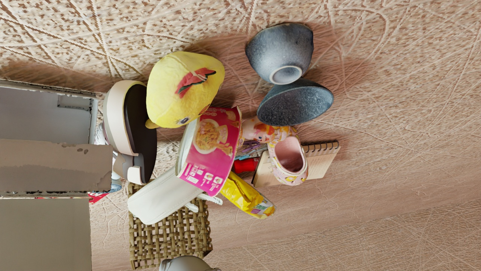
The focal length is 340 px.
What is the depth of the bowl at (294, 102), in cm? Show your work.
Opposite edges: (256, 113), (332, 93)
True size parallel to the image plane ≈ 14.1 cm
Size in pixels = √((332 − 256)² + (113 − 93)²) = 79 px
Distance from the camera = focal length × true size / size in pixels = 340 × 14.1 / 79 = 60.7 cm
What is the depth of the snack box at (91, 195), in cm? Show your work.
Opposite edges: (34, 198), (102, 198)
True size parallel to the image plane ≈ 17.9 cm
Size in pixels = 102 − 34 = 68 px
Distance from the camera = focal length × true size / size in pixels = 340 × 17.9 / 68 = 89.5 cm
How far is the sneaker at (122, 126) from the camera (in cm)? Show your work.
Opposite edges: (131, 80), (131, 182)
True size parallel to the image plane ≈ 18.3 cm
Size in pixels = 182 − 80 = 102 px
Distance from the camera = focal length × true size / size in pixels = 340 × 18.3 / 102 = 61.0 cm
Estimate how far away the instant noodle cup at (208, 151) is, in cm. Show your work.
Opposite edges: (237, 106), (213, 196)
True size parallel to the image plane ≈ 17.5 cm
Size in pixels = √((237 − 213)² + (196 − 106)²) = 93 px
Distance from the camera = focal length × true size / size in pixels = 340 × 17.5 / 93 = 64.0 cm
